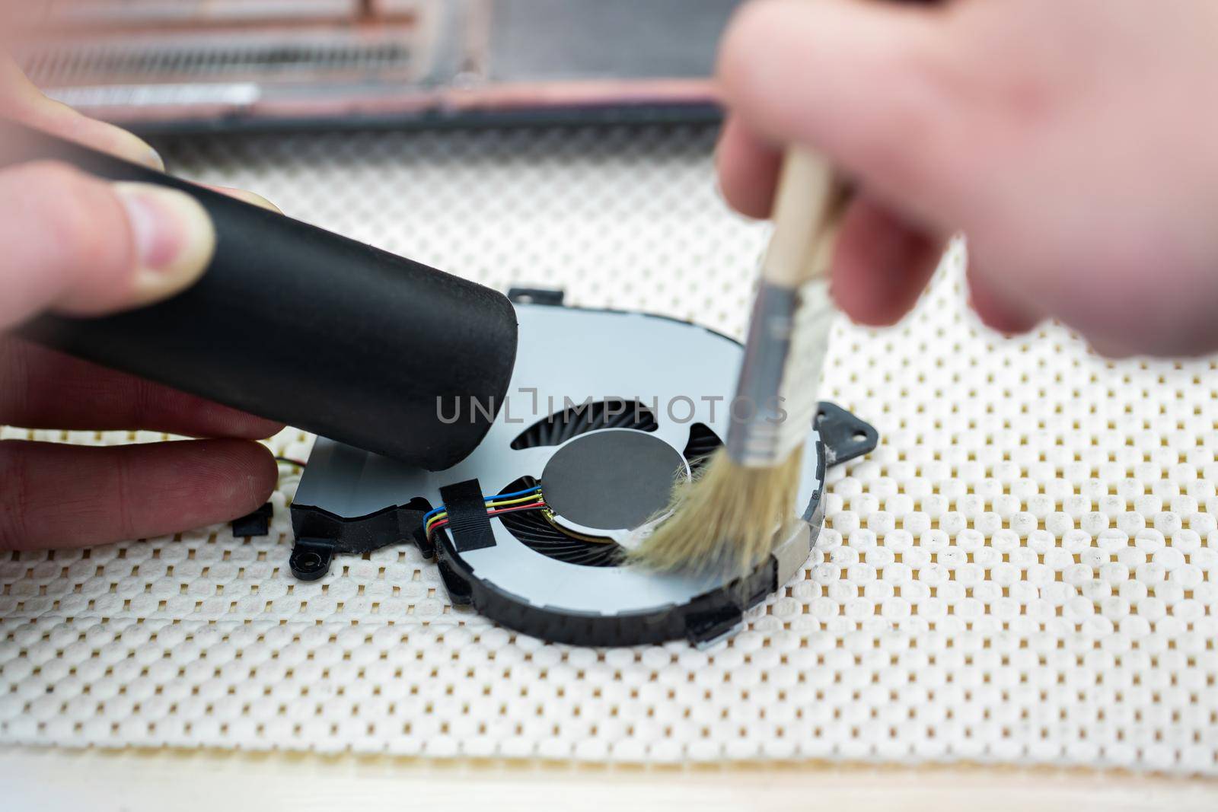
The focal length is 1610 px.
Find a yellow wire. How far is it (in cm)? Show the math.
Location: (487, 504)
Edge pixels: (423, 529), (540, 495)
Size in the image = √((540 - 423)² + (529 - 495)²) = 122 px
True size ≈ 1.8 cm
Distance from the camera = focal length · true size / size in the image = 1610 · 1.8 / 122 = 23.8 cm
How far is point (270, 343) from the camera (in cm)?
22.3
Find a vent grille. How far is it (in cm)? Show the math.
Location: (215, 61)
Edge pixels: (21, 65), (412, 54)
Size in the image = √((412 - 21)² + (65 - 54)²) = 391 px
True size ≈ 8.1 cm
Distance from the camera = focal length · true size / size in the image = 1610 · 8.1 / 391 = 33.4 cm
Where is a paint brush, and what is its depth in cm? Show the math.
Location: (763, 393)
Edge pixels: (712, 568), (828, 167)
Size in the image = √((828 - 712)² + (568 - 167)²) = 417 px
True size ≈ 5.6 cm
Distance from the camera = focal length · true size / size in the image = 1610 · 5.6 / 417 = 21.6 cm
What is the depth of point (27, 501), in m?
0.25
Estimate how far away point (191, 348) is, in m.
0.22
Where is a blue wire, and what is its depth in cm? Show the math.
Location: (485, 499)
Edge pixels: (423, 517), (540, 486)
Size in the image = √((540 - 423)² + (517 - 486)²) = 121 px
True size ≈ 1.8 cm
Distance from the camera = focal length · true size / size in the image = 1610 · 1.8 / 121 = 24.0 cm
